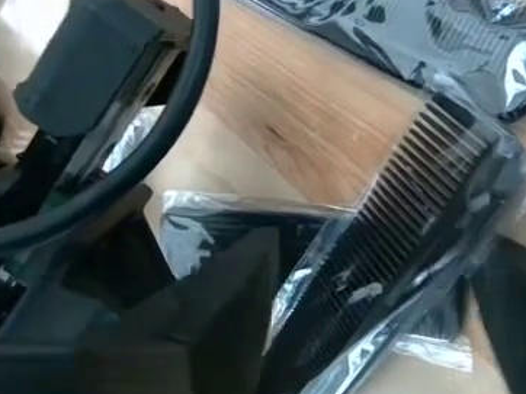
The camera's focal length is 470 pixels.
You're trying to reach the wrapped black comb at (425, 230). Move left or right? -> Right!
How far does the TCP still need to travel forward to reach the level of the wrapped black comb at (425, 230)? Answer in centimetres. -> 0.6 centimetres forward.
